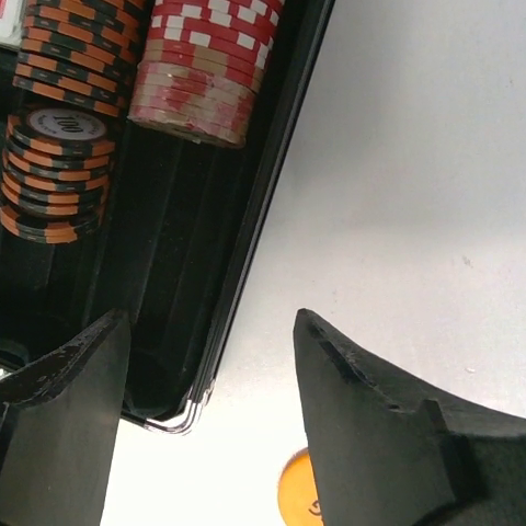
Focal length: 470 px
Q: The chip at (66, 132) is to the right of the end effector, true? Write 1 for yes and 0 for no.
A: 0
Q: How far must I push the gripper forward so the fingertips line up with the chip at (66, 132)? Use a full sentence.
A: In the pointing direction, the distance still to close between the jaws and the chip at (66, 132) is 0.056 m.
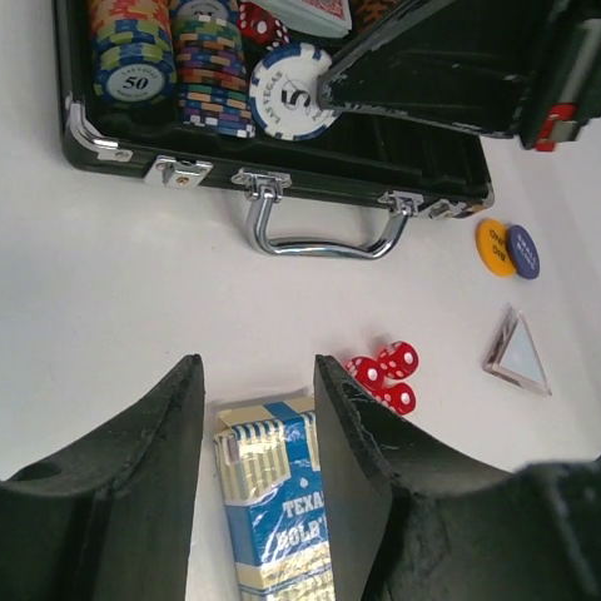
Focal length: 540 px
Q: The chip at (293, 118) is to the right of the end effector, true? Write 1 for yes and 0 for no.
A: 1
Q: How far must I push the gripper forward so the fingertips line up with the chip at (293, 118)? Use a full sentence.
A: In the pointing direction, the distance still to close between the jaws and the chip at (293, 118) is 0.126 m.
